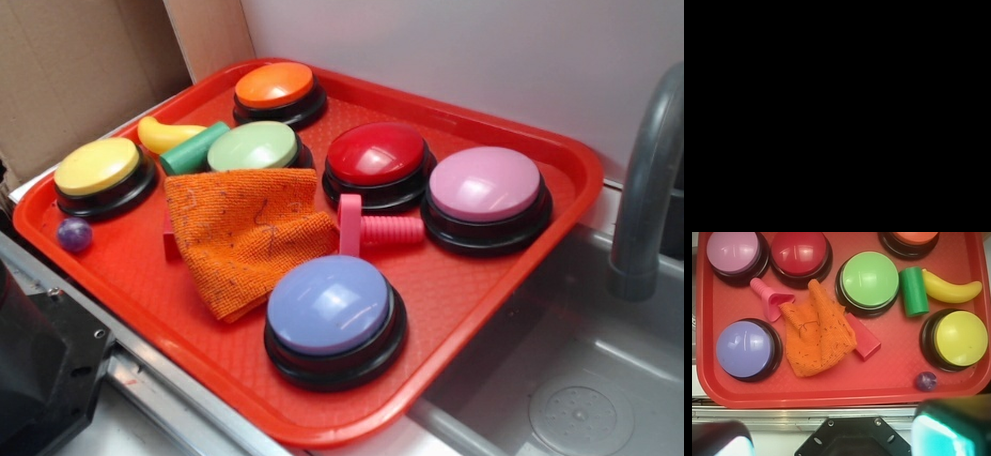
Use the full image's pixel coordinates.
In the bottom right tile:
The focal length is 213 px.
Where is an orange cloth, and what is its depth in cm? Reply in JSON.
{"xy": [816, 333], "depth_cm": 26.6}
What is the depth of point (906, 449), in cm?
26.4
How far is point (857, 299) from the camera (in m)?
0.259
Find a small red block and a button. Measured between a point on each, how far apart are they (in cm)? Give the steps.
Small red block: pixel (863, 339), depth ≈ 27.3 cm
Button: pixel (798, 245), depth ≈ 25.6 cm
Gap across the image ≈ 14.1 cm
Depth gap = 27.3 - 25.6 = 1.7 cm
Straight-line distance = √(gap across the image² + depth gap²) = √(14.1² + 1.7²) = 14.2 cm
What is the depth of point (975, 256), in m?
0.288
